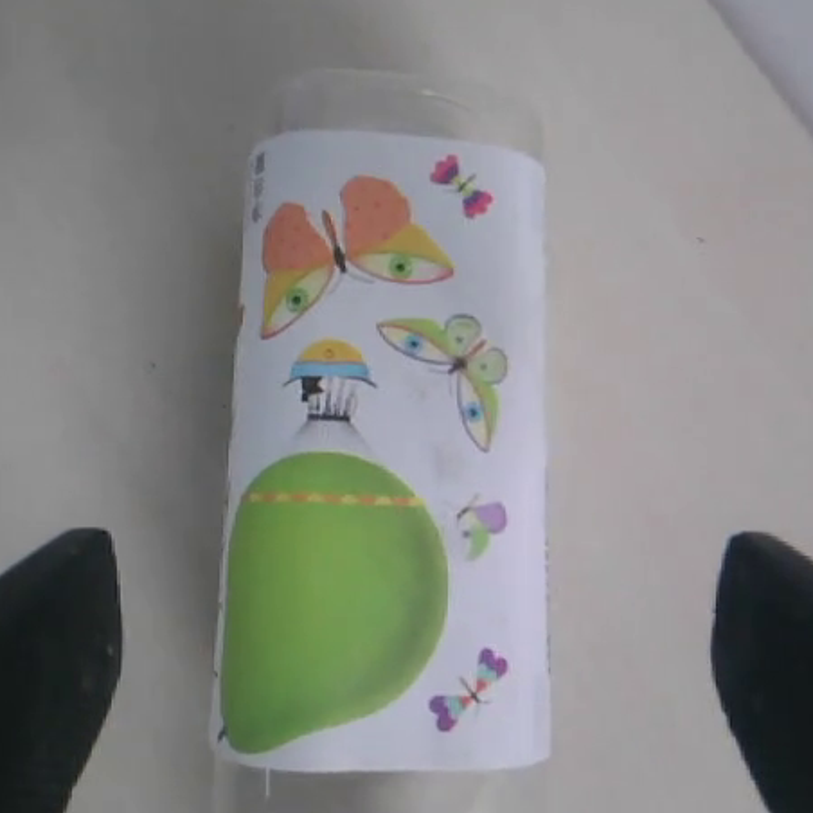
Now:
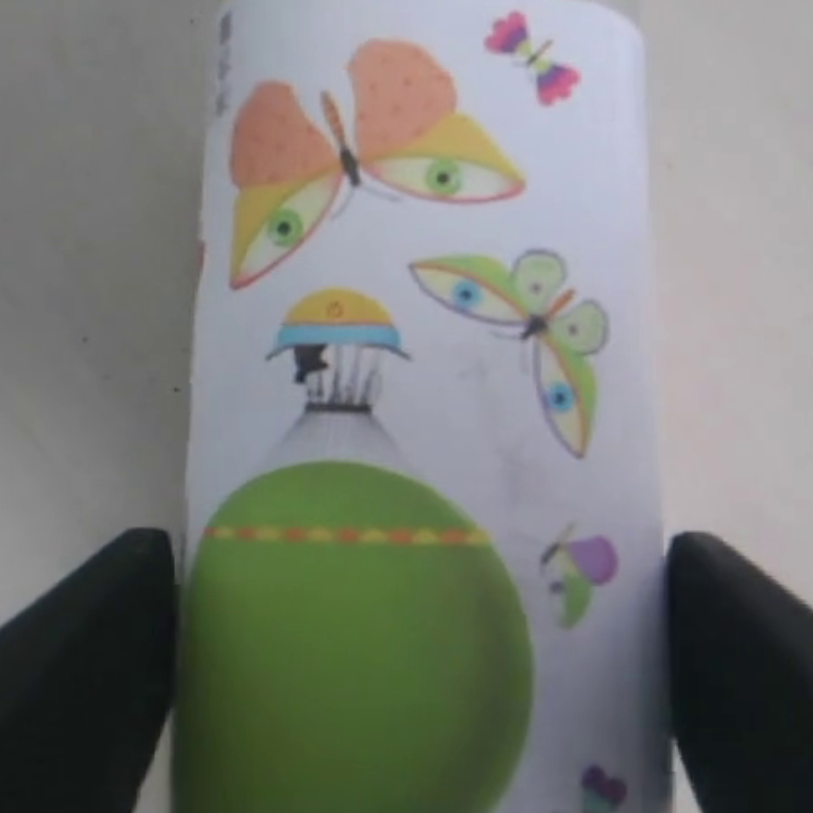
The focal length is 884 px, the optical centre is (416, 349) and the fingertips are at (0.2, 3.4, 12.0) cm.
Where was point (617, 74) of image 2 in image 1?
[520, 196]
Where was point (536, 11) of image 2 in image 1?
[465, 154]
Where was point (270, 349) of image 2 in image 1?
[286, 379]
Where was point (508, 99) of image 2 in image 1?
[444, 214]
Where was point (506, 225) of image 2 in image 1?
[440, 298]
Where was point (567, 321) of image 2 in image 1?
[480, 361]
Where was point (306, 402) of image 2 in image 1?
[308, 413]
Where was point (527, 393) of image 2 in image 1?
[452, 408]
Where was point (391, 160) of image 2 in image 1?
[367, 256]
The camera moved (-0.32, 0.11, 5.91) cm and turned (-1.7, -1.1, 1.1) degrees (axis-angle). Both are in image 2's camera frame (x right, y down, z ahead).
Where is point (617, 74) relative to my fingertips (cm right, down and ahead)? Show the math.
Same point in image 1: (520, 196)
Lens distortion: small
Corrected for the turn = (520, 196) rotated by (1.7, 1.1, -1.1) degrees = (535, 166)
Disparity in y = 166 − 74 = 92 px
Pixels from centre = 166 − 349 = -183 px
Depth = (focal length × move down − pixels from centre × move ahead) / disparity = (884 × 0.11 − (-183) × 5.91) / 92 = (97.24 − (-1081.53)) / 92 = 1178.77 / 92 = 12.8 cm
Right of the camera = (x − centre x) × depth / focal length = (617 − 416) × 12.8 / 884 = 2.9 cm
Down from the camera = (y − centre y) × depth / focal length = (74 − 349) × 12.8 / 884 = -4.0 cm
Offset = (right, down, depth) − fingertips = (2.9, -4.0, 12.8) − (0.2, 3.4, 12.0) = (2.7, -7.4, 0.8) cm
Between the fingers? no
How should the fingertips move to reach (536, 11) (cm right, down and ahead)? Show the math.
Same point in image 1: (465, 154)
Lens distortion: small
Corrected for the turn = (465, 154) rotated by (1.7, 1.1, -1.1) degrees = (478, 125)
Disparity in y = 125 − 11 = 114 px
Pixels from centre = 125 − 349 = -224 px
Depth = (focal length × move down − pixels from centre × move ahead) / disparity = (884 × 0.11 − (-224) × 5.91) / 114 = (97.24 − (-1323.84)) / 114 = 1421.08 / 114 = 12.5 cm
Right of the camera = (x − centre x) × depth / focal length = (536 − 416) × 12.5 / 884 = 1.7 cm
Down from the camera = (y − centre y) × depth / focal length = (11 − 349) × 12.5 / 884 = -4.8 cm
Offset = (right, down, depth) − fingertips = (1.7, -4.8, 12.5) − (0.2, 3.4, 12.0) = (1.5, -8.2, 0.5) cm
Between the fingers? no
